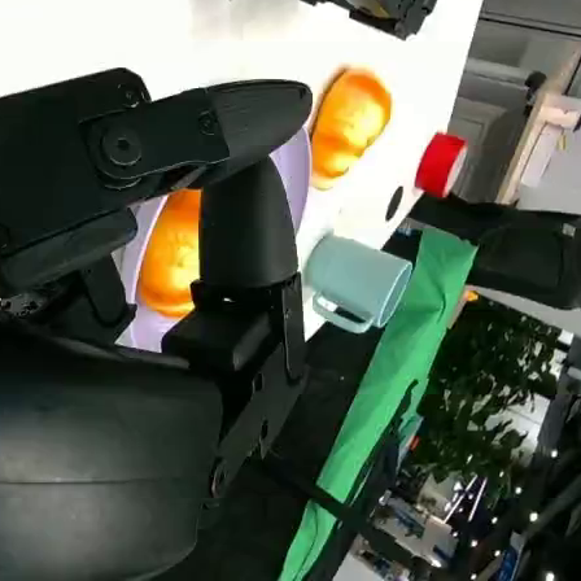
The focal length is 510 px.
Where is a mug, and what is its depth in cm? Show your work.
Location: (353, 283)
Edge pixels: (336, 325), (367, 246)
Apparent size = sqrt((367 - 336)**2 + (325 - 246)**2) = 85 px
True size ~ 9.2 cm
Distance = focal length * true size / apparent size = 510 * 9.2 / 85 = 55.2 cm
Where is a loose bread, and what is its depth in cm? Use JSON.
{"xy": [353, 108], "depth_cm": 41.1}
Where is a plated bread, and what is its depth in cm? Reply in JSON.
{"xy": [173, 258], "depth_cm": 31.0}
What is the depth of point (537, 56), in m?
1.807
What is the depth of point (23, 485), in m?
0.056
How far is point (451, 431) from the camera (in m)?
4.417
